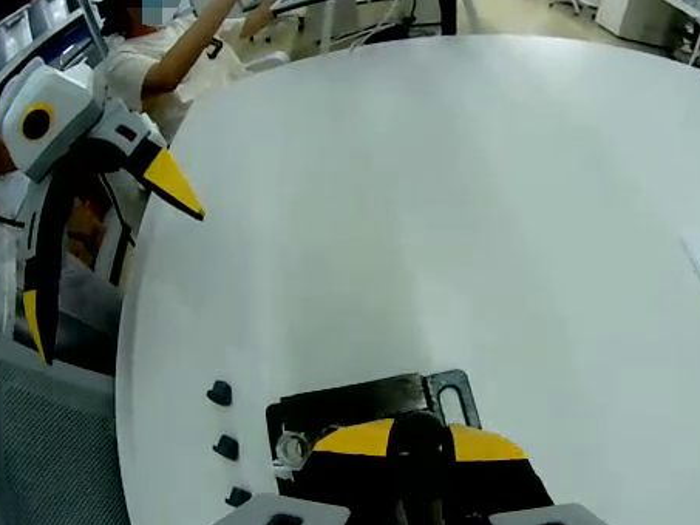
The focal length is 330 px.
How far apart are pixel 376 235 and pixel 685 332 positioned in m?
0.28

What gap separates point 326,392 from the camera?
171 millimetres

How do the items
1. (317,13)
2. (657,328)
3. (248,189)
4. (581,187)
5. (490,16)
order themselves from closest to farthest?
1. (657,328)
2. (581,187)
3. (248,189)
4. (490,16)
5. (317,13)

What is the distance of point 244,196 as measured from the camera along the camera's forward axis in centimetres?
32.5

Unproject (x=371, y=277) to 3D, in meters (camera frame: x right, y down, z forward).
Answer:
(0.016, 0.011, 0.250)

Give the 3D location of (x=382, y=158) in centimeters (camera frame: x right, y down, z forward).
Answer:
(3.0, -10.3, 31.2)

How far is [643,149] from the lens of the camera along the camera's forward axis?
10.26 inches

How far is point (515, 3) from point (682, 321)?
3825 millimetres

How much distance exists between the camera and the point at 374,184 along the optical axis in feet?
0.97

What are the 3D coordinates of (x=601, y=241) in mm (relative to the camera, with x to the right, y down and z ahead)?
(212, -19, 220)

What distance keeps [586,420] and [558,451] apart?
3.0cm

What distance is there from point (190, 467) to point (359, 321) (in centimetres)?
18.4

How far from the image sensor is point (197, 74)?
0.73m

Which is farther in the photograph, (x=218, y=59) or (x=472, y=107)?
(x=218, y=59)

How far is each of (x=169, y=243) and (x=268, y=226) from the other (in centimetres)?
12.5

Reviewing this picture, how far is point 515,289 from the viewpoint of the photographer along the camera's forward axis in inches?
8.64

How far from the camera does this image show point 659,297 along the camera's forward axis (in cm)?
18.2

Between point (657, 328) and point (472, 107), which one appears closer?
point (657, 328)

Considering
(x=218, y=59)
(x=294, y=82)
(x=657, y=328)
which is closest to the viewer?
(x=657, y=328)

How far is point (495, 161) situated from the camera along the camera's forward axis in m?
0.28

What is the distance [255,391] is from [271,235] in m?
0.14

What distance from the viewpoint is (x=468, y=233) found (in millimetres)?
250
